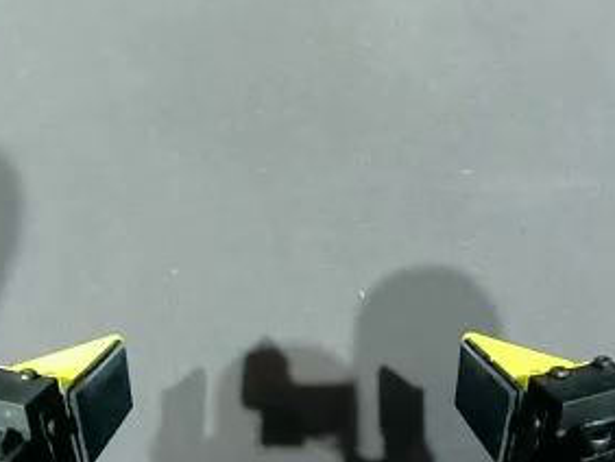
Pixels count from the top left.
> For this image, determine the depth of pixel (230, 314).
~23.1 centimeters.
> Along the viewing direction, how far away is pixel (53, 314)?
~23.6 centimeters.
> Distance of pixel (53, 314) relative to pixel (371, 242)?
~18.4 centimeters.
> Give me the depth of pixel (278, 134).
~25.8 centimeters.
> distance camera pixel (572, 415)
~6.7 centimeters.
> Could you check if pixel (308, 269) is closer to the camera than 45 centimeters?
Yes.
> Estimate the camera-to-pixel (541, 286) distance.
~22.2 centimeters.
